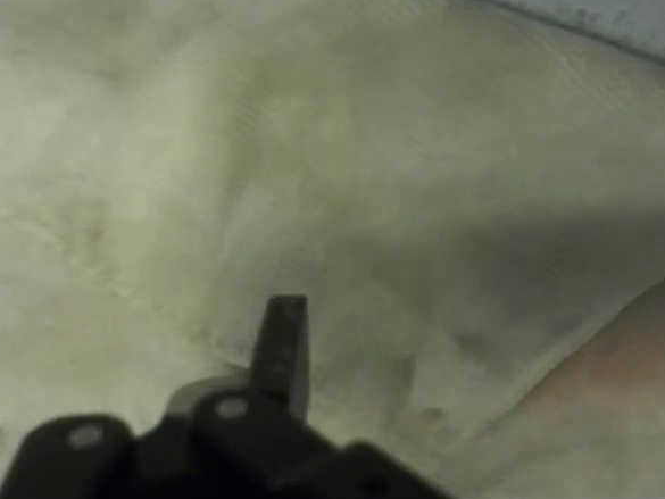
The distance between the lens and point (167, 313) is nine inches.
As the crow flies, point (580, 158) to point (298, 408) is four inches.
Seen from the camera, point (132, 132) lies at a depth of eight inches.
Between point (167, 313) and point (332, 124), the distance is three inches.
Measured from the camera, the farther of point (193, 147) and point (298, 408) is point (193, 147).
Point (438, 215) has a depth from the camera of nine inches.
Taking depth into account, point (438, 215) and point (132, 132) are three inches apart.
